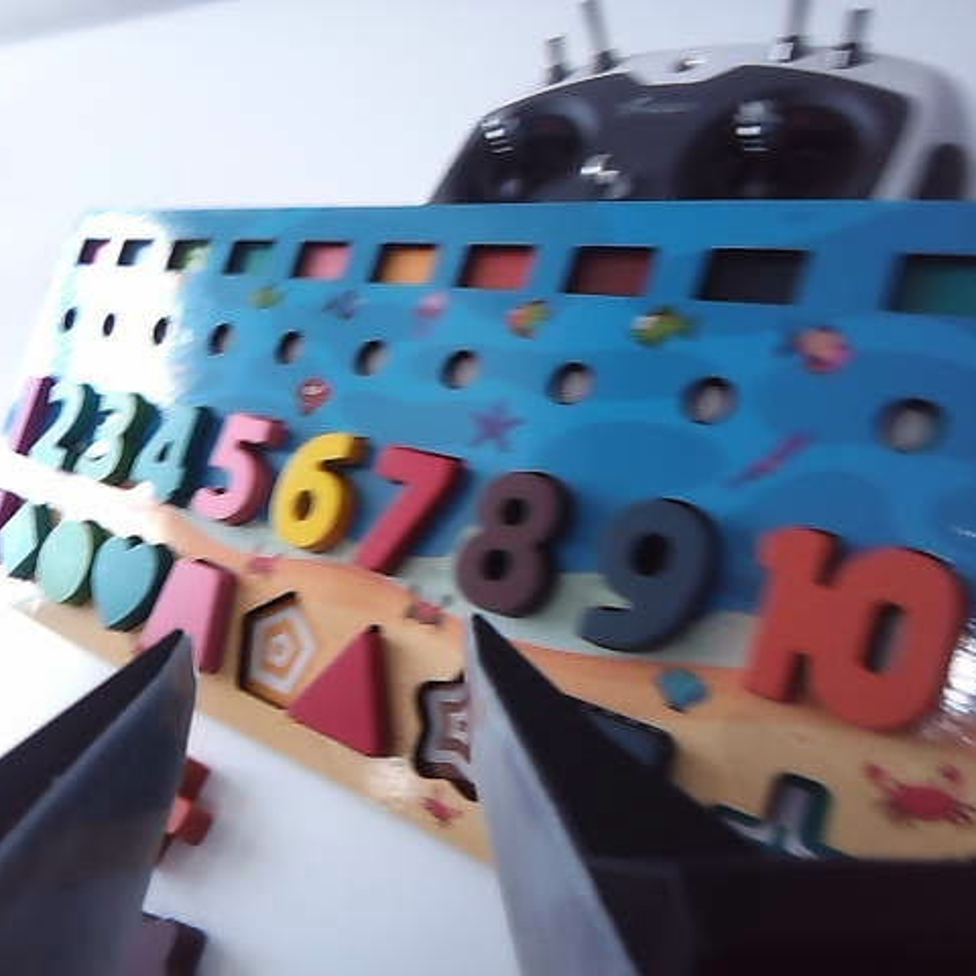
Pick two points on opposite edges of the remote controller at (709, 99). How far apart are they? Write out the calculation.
Real size ~ 14.5 cm
Opposite edges: (510, 102), (959, 97)
Apparent size = sqrt((959 - 510)**2 + (102 - 97)**2) = 449 px
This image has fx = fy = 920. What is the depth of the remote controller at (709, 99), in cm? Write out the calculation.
Depth = focal length * real size / apparent size = 920 * 14.5 / 449 = 29.7 cm
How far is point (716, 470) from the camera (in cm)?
22.5
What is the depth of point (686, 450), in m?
0.231
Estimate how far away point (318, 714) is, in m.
0.268
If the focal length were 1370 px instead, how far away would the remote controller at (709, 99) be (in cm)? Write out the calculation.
Depth = focal length * real size / apparent size = 1370 * 14.5 / 449 = 44.2 cm
